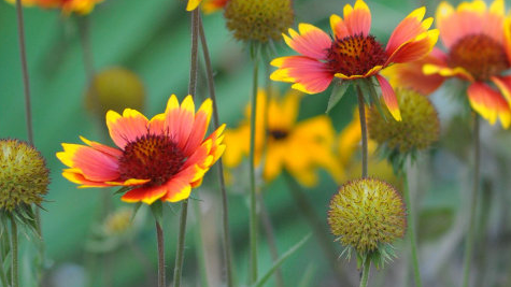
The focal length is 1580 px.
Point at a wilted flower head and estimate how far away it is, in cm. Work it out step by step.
Pixel: (367, 217)
Opposite edges: (356, 180), (380, 262)
Span in pixels = sqrt((380 - 356)**2 + (262 - 180)**2) = 85 px
Physical span ~ 3.0 cm
Distance = focal length * physical span / span in pixels = 1580 * 3.0 / 85 = 55.8 cm
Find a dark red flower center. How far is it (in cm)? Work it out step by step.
Pixel: (151, 159)
Opposite edges: (118, 164), (184, 155)
Span in pixels = sqrt((184 - 118)**2 + (164 - 155)**2) = 67 px
Physical span ~ 2.4 cm
Distance = focal length * physical span / span in pixels = 1580 * 2.4 / 67 = 56.6 cm
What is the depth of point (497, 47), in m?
0.69
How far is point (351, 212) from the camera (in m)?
0.56
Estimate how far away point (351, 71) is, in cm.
58.7
